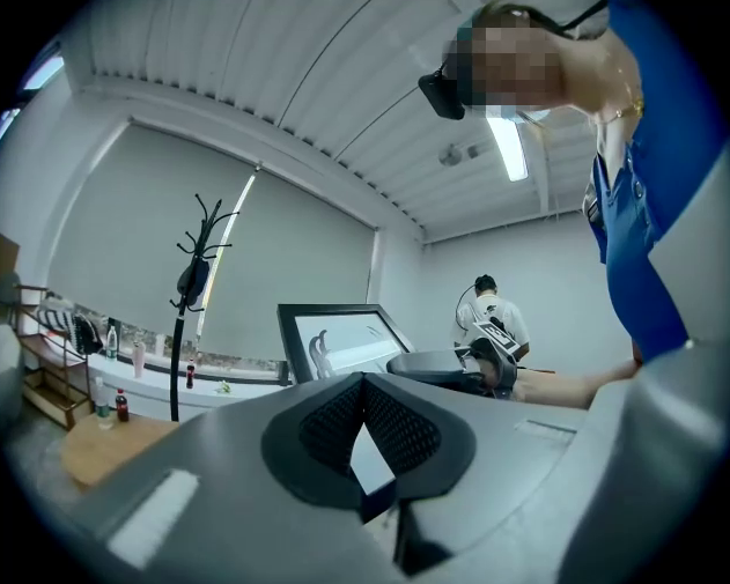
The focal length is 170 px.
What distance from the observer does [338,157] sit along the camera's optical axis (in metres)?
1.722

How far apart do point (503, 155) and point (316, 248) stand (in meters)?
2.015

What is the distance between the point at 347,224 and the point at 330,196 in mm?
436

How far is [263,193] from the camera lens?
149.5cm

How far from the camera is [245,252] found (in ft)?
4.597

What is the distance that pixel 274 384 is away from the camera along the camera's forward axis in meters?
1.545

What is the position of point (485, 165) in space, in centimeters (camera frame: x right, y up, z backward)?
(134.5, 140.6, -146.2)

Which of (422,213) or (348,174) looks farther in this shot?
(422,213)

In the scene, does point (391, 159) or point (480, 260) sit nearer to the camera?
point (391, 159)

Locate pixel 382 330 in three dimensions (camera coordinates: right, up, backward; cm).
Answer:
(2.2, -4.8, -21.6)

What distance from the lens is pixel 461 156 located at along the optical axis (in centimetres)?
112.9

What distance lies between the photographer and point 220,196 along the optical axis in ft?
3.988

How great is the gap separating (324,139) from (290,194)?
0.709 m

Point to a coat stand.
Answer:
[192, 285]

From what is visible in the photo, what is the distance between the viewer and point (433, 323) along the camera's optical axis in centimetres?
254.2

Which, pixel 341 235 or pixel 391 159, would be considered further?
pixel 341 235

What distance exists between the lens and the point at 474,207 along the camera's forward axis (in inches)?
84.62

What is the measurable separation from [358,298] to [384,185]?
1558 mm
